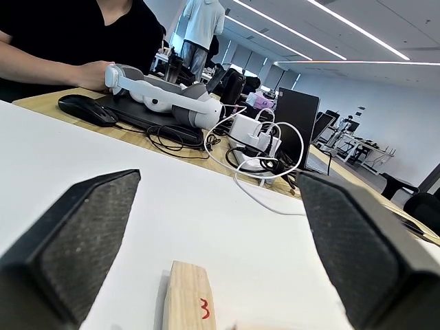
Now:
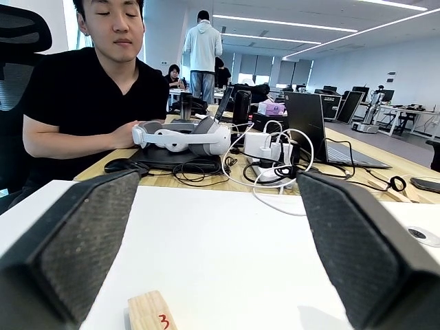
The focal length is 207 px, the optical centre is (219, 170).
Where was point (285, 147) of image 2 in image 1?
[274, 140]
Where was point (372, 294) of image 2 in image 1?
on the gripper
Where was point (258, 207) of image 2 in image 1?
[238, 194]
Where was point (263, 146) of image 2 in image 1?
[252, 133]
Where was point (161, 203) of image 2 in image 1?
[127, 161]
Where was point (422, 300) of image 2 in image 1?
on the gripper
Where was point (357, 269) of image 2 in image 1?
on the gripper
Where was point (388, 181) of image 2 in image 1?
hidden
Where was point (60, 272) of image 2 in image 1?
on the gripper
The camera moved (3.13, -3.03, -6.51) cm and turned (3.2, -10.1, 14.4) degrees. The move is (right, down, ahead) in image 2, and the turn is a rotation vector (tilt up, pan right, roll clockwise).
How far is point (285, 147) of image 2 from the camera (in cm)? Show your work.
Same point in image 1: (274, 140)
Lens distortion: small
Without the rotation = (274, 140) rotated by (-3.2, 10.1, -14.4) degrees = (306, 132)
Shift in x = 306 − 285 = 21 px
Pixels from centre = 306 − 219 = 87 px
Depth = (focal length × move right − pixels from centre × move ahead) / shift = (207 × 3.13 − 87 × (-6.51)) / 21 = (647.91 − (-566.37)) / 21 = 1214.28 / 21 = 57.8 cm
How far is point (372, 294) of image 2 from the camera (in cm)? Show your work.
Same point in image 1: it moves with the camera, so can't triangulate
Depth by eye ≈ 5.3 cm
